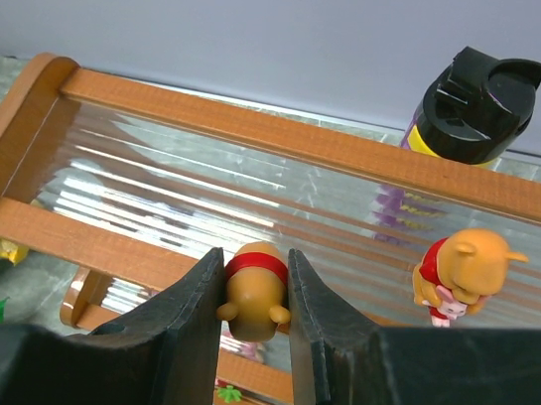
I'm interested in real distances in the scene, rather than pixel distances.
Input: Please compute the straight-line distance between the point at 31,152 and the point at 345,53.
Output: 347 millimeters
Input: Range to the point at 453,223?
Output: 190 millimeters
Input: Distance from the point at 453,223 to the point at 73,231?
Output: 186 millimeters
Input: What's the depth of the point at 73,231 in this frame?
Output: 190 millimeters
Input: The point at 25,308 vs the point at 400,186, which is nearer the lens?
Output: The point at 400,186
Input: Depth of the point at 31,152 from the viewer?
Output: 216 millimeters
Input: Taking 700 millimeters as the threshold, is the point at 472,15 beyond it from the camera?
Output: No
